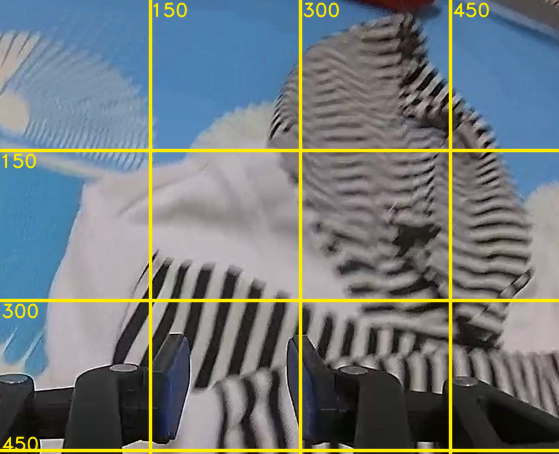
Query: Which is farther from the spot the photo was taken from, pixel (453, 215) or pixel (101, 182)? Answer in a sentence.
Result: Looking at pixel (453, 215) and pixel (101, 182), the one further back is pixel (453, 215).
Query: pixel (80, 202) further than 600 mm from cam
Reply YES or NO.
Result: NO.
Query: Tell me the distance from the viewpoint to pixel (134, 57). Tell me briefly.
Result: The scene depth at pixel (134, 57) is 437 mm.
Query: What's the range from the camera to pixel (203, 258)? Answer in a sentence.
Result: From the viewpoint of this photo, pixel (203, 258) is 307 mm away.
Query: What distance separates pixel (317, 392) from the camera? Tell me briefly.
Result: The camera is separated from pixel (317, 392) by 103 mm.
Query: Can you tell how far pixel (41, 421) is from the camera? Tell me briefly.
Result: Pixel (41, 421) appears at a camera distance of 85 mm.
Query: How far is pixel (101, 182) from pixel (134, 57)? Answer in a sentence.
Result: In the real scene, pixel (101, 182) and pixel (134, 57) are separated by 172 mm, point to point.
